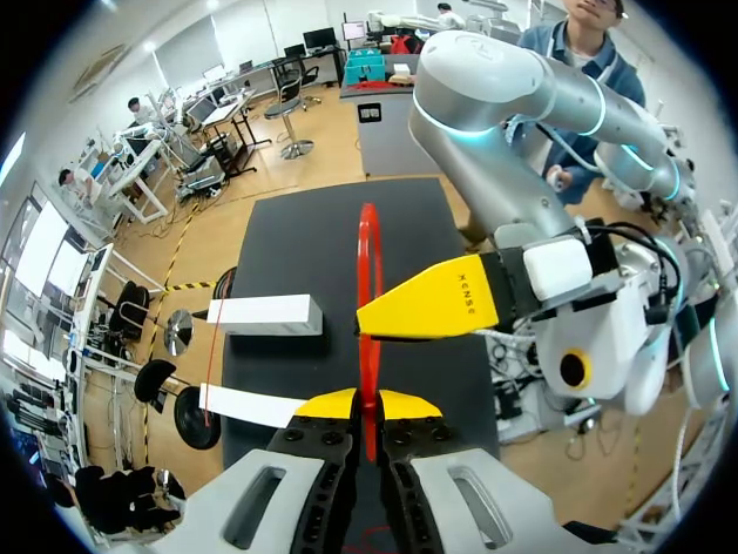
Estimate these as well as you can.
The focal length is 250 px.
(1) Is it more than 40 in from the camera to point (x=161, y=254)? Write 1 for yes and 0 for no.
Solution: 1
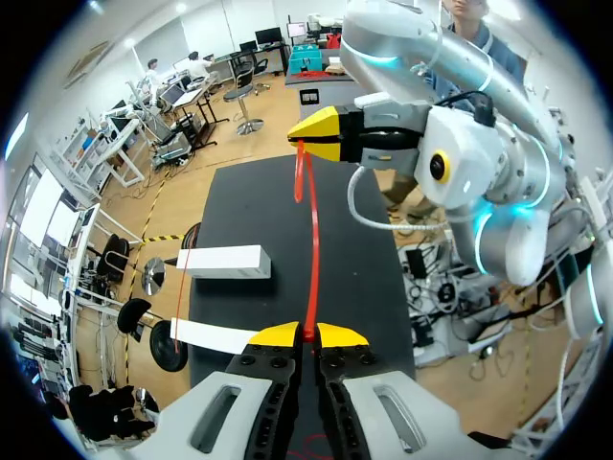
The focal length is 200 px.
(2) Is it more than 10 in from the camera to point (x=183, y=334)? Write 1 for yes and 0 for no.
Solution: 1
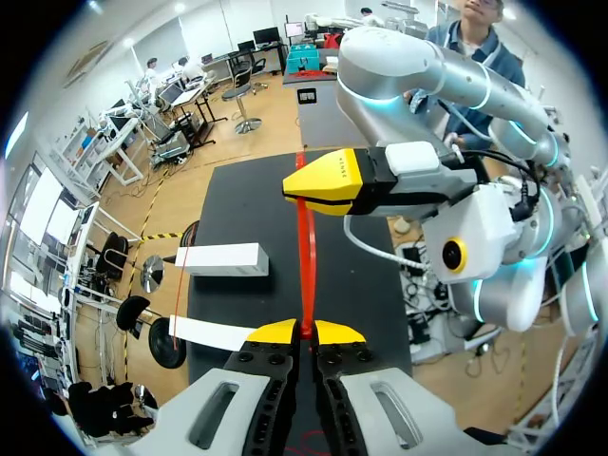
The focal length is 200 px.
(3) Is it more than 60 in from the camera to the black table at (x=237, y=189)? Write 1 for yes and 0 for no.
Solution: 0
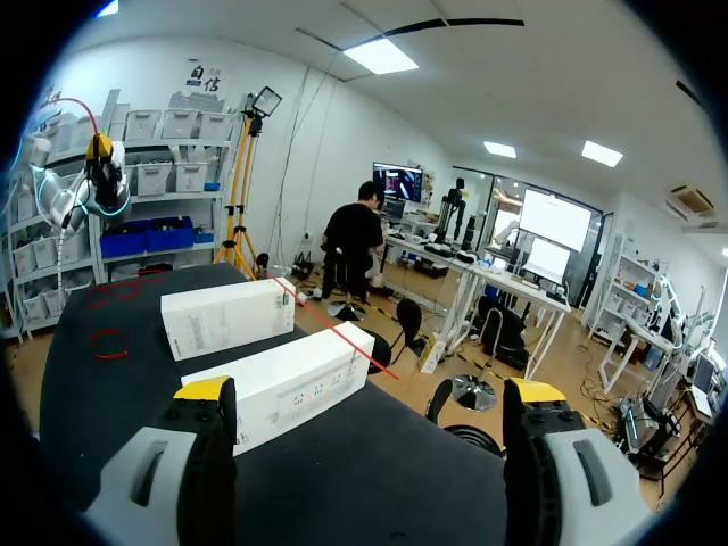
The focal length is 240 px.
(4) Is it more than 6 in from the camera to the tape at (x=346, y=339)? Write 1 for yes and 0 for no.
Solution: 1
